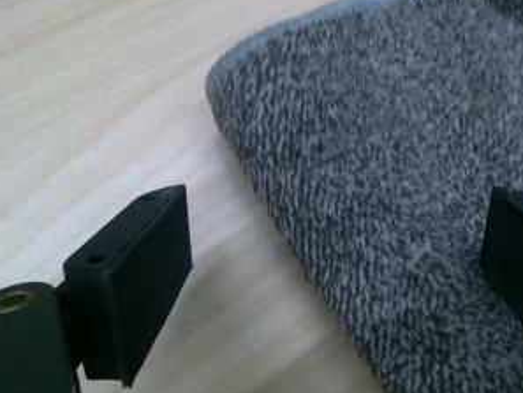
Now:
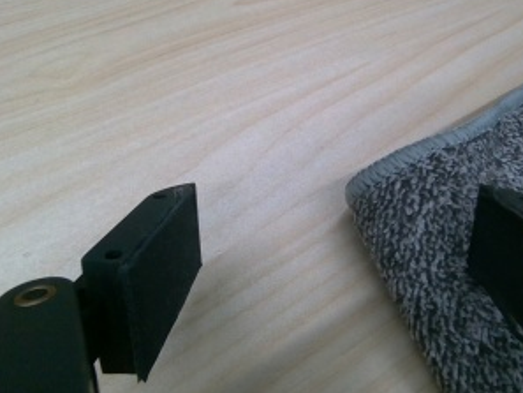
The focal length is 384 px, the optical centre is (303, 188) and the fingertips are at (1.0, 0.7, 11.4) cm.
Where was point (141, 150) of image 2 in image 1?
[48, 123]
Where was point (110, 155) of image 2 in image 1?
[16, 131]
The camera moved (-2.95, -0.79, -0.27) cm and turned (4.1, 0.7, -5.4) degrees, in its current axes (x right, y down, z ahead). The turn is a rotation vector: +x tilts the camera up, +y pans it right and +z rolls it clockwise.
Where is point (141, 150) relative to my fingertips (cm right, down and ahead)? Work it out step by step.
In image 1: (48, 123)
Lens distortion: small
Without the rotation = (48, 123) rotated by (-4.1, -0.7, 5.4) degrees = (50, 127)
Shift in x = 50 − 141 = -91 px
Pixels from centre = 50 − 303 = -253 px
Depth = (focal length × move right − pixels from centre × move ahead) ÷ shift = (384 × (-2.95) − (-253) × (-0.27)) ÷ (-91) = (-1132.8 − 68.31) ÷ (-91) = -1201.11 ÷ (-91) = 13.2 cm
Right of the camera = (x − centre x) × depth ÷ focal length = (141 − 303) × 13.2 ÷ 384 = -5.6 cm
Down from the camera = (y − centre y) × depth ÷ focal length = (150 − 188) × 13.2 ÷ 384 = -1.3 cm
From the fingertips = (right, down, depth) − fingertips = (-5.6, -1.3, 13.2) − (1.0, 0.7, 11.4) = (-6.6, -2.0, 1.8) cm
Would the fingertips close on that exact spot? no
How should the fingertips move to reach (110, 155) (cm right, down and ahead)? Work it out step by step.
In image 1: (16, 131)
Lens distortion: small
Without the rotation = (16, 131) rotated by (-4.1, -0.7, 5.4) degrees = (17, 132)
Shift in x = 17 − 110 = -93 px
Pixels from centre = 17 − 303 = -286 px
Depth = (focal length × move right − pixels from centre × move ahead) ÷ shift = (384 × (-2.95) − (-286) × (-0.27)) ÷ (-93) = (-1132.8 − 77.22) ÷ (-93) = -1210.02 ÷ (-93) = 13.0 cm
Right of the camera = (x − centre x) × depth ÷ focal length = (110 − 303) × 13.0 ÷ 384 = -6.5 cm
Down from the camera = (y − centre y) × depth ÷ focal length = (155 − 188) × 13.0 ÷ 384 = -1.1 cm
From the fingertips = (right, down, depth) − fingertips = (-6.5, -1.1, 13.0) − (1.0, 0.7, 11.4) = (-7.5, -1.8, 1.6) cm
Would the fingertips close on that exact spot? no
